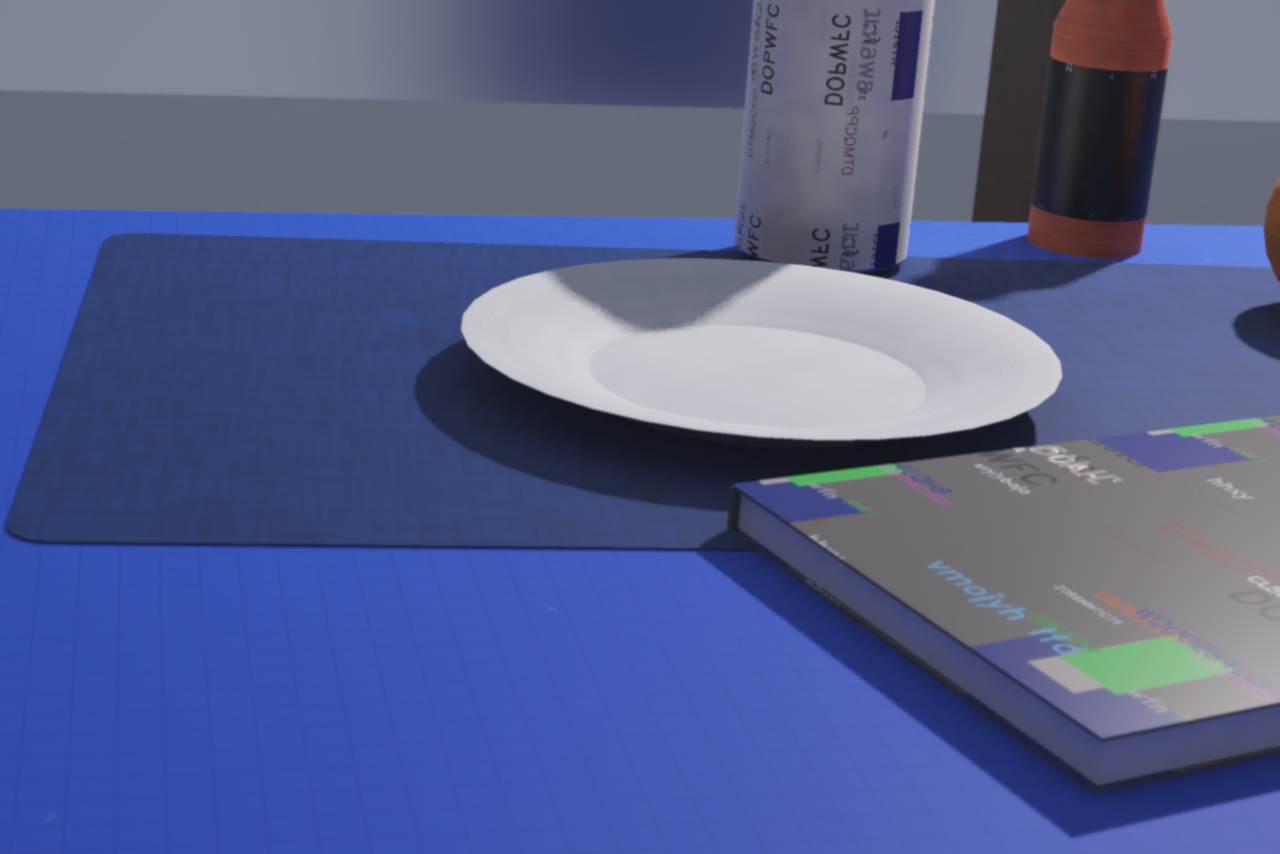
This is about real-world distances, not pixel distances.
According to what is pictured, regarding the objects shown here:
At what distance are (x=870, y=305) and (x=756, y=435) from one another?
16.1 centimetres

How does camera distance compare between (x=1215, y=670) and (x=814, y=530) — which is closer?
(x=1215, y=670)

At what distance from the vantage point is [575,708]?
0.490 meters

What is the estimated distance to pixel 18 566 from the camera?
54.2 centimetres

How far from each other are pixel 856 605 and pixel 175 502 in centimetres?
17.9

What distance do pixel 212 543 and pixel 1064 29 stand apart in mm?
458

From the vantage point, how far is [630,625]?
53.3cm

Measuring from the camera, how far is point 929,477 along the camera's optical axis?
0.603 m

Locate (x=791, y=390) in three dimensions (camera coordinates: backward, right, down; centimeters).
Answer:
(-69.5, 4.7, -1.1)

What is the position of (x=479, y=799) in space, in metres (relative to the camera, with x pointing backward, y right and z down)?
(-0.449, -0.032, 0.074)

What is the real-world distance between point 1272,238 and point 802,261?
17.0 centimetres

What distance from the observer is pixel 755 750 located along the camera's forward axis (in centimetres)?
47.7

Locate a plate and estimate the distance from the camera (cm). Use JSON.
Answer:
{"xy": [761, 351], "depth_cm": 73.1}

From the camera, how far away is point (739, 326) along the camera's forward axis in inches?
29.79

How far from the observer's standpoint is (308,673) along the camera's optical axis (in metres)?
0.497

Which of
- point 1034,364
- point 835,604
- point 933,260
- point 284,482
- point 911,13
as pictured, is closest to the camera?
point 835,604

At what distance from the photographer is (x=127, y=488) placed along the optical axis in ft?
1.942

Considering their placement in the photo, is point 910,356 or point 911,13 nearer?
point 910,356
